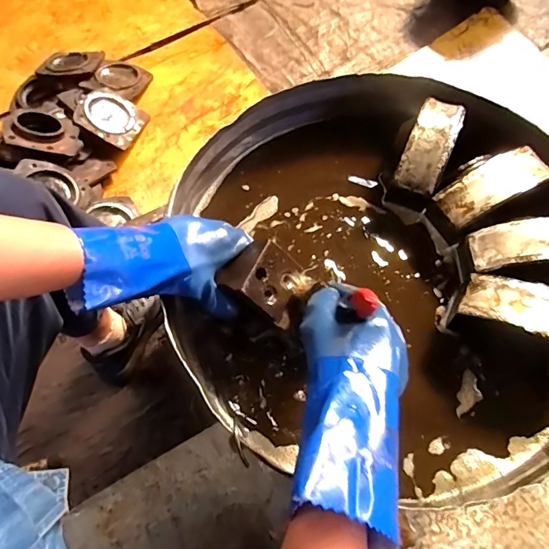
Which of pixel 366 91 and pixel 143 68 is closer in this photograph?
pixel 366 91

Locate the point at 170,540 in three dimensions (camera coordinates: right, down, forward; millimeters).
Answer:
(-182, 468, 750)

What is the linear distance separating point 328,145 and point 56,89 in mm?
961

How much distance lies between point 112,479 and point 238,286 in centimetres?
54.6

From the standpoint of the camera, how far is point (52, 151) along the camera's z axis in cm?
98.4

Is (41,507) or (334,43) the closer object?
(41,507)

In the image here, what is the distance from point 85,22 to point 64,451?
1348mm

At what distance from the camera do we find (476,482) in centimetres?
50.0

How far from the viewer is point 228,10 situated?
54.77 inches

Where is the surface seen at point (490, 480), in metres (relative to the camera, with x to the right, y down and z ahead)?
(0.254, 0.243, 0.502)

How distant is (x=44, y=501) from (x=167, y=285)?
0.22 meters

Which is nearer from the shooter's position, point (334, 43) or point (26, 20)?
point (334, 43)

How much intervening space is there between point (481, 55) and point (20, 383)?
1.44 m

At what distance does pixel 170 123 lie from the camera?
3.879 feet

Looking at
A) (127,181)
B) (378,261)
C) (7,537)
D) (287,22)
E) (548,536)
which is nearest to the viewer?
(7,537)

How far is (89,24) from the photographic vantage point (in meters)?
1.41

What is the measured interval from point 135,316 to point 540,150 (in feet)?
2.36

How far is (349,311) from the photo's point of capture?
37.9cm

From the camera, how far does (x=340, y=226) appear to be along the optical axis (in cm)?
64.4

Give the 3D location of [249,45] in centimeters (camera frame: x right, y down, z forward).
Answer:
(-7.7, -71.3, 132.9)

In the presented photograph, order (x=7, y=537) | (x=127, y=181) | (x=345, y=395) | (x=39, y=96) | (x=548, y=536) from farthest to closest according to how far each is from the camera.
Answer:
(x=39, y=96), (x=127, y=181), (x=548, y=536), (x=345, y=395), (x=7, y=537)

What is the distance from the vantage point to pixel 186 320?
1.909 feet

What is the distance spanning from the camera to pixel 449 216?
0.58 metres
